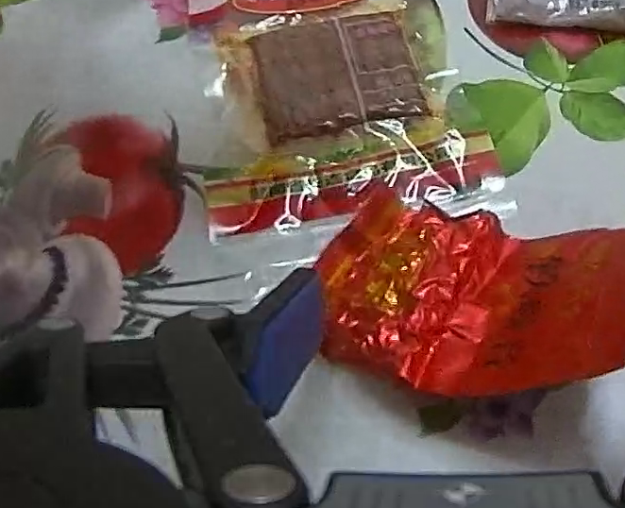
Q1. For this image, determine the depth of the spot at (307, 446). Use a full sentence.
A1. The distance from the camera to the spot at (307, 446) is 18.7 centimeters.

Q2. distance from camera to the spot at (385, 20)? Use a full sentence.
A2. From the lens, the spot at (385, 20) is about 25.1 centimeters away.

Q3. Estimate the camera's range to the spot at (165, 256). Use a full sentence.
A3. From the viewpoint of this photo, the spot at (165, 256) is 21.7 centimeters away.

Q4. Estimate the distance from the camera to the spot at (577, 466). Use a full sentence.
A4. The spot at (577, 466) appears at a camera distance of 17.3 centimeters.

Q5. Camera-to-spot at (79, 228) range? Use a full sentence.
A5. From the lens, the spot at (79, 228) is about 22.5 centimeters away.

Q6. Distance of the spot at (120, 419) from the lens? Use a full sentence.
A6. The distance from the camera to the spot at (120, 419) comes out to 19.1 centimeters.

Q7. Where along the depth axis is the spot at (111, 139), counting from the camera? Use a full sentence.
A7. In this image, the depth of the spot at (111, 139) is roughly 24.0 centimeters.

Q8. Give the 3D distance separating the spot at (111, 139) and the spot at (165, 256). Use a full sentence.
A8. The segment joining the spot at (111, 139) and the spot at (165, 256) has a length of 5.2 centimeters.

